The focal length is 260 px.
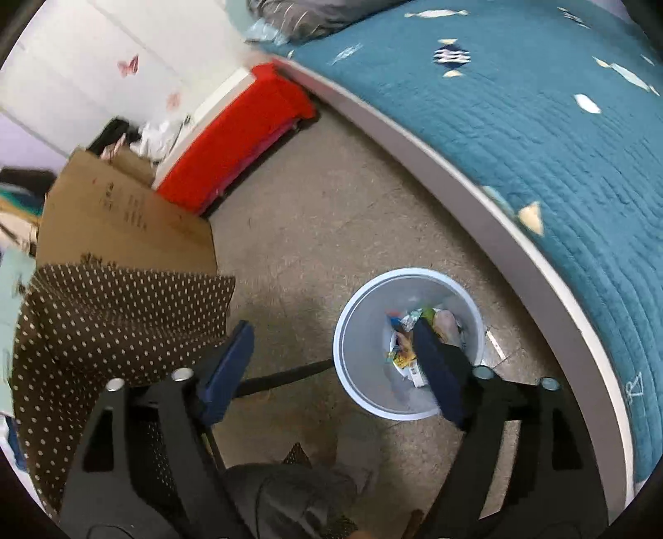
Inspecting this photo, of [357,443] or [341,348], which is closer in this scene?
[341,348]

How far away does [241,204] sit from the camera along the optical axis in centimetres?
112.7

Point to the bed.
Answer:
(539, 136)

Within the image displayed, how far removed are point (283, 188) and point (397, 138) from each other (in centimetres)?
71.9

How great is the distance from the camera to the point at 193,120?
0.946 meters

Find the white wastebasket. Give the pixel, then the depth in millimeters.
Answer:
(353,389), 374 millimeters

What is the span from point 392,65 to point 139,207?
3.256ft

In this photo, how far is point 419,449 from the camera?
0.482m

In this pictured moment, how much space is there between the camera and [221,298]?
371 mm

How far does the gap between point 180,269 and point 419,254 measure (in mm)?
849

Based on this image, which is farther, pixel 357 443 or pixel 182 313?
pixel 357 443

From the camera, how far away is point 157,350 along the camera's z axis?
21.3 centimetres

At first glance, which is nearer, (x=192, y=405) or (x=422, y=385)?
(x=192, y=405)

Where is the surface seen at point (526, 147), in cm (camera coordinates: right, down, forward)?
(21.6, -12.1, 20.5)

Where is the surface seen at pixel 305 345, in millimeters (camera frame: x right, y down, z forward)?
(-83, 273, 739)

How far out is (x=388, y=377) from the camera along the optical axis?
1.725ft

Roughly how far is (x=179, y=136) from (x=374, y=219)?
993mm

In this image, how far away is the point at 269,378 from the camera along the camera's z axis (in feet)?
1.412

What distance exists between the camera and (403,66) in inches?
13.66
